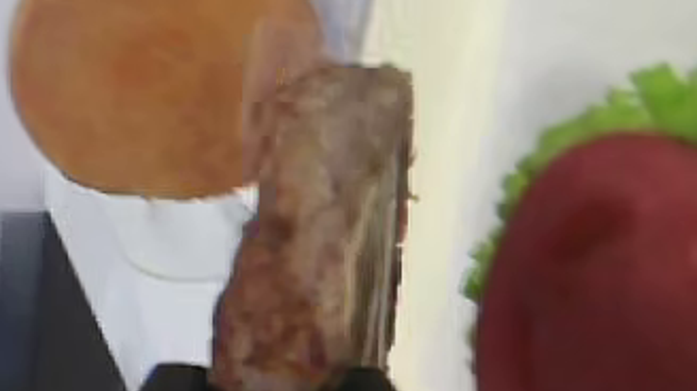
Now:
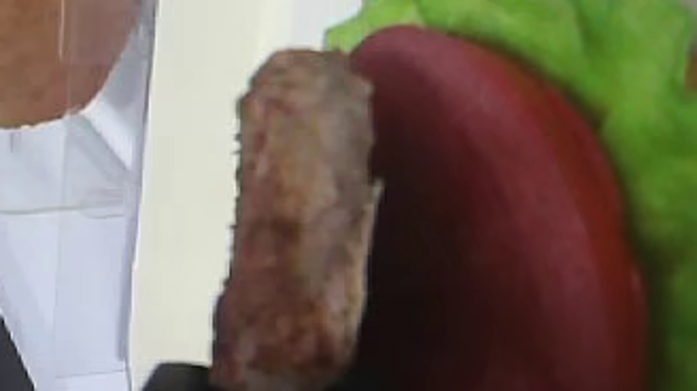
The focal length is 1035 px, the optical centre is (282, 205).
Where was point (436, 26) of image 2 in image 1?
[671, 135]
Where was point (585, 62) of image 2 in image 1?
out of view
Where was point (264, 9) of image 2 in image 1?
[453, 105]
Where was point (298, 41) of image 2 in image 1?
[489, 137]
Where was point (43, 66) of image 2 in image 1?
[221, 146]
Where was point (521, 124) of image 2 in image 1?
out of view
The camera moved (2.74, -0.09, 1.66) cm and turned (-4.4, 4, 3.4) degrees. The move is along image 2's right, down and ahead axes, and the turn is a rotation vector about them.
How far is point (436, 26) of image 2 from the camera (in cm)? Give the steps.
In image 1: (671, 135)
Lens distortion: small
With the camera's turn undone = (671, 135) rotated by (4.4, -4, -3.4) degrees = (587, 37)
Shift in x = 587 - 436 = 151 px
Pixels from centre = 587 - 282 = 305 px
Depth = (focal length · move right - pixels from centre · move ahead) / shift = (1035 · 2.74 - 305 · 1.66) / 151 = (2835.9 - 506.3) / 151 = 2329.6 / 151 = 15.4 cm
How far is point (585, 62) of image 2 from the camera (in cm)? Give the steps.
In image 1: out of view, so can't triangulate
Depth ≈ 13.1 cm
